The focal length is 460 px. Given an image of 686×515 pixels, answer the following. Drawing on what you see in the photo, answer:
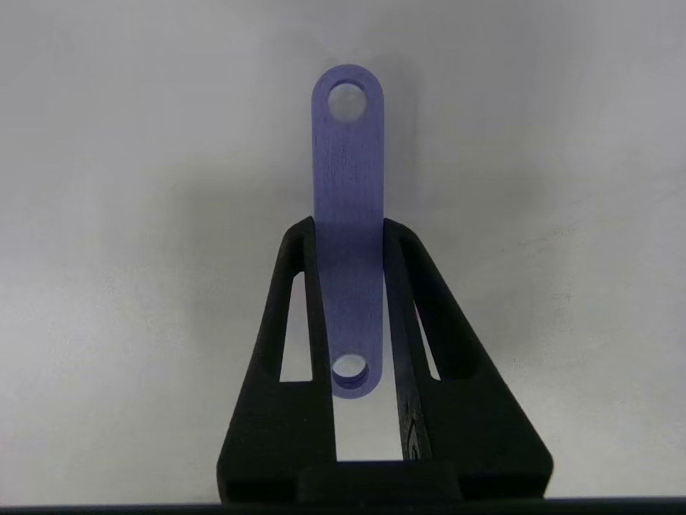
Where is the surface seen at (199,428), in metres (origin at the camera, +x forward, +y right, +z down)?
(0.147, -0.047, 0.056)

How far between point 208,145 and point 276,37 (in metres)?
0.04

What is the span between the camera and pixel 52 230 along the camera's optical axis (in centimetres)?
13.4

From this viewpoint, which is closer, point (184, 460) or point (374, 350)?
point (374, 350)

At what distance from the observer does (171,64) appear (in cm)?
12.7

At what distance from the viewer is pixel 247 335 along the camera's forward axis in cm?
14.2

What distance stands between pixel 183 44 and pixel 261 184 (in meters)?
0.04

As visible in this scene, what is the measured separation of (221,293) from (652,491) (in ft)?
0.50

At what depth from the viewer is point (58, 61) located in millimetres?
126

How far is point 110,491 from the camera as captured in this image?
15.0cm

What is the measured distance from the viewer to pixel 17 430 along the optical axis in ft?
0.48

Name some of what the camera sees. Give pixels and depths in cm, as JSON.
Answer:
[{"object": "purple strip", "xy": [347, 165], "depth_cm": 11.4}]

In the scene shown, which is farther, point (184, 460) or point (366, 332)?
point (184, 460)

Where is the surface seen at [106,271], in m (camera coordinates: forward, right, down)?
(0.137, -0.073, 0.004)

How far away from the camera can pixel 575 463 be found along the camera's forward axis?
152 mm

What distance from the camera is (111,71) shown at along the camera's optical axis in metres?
0.13

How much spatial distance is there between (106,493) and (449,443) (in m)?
0.14
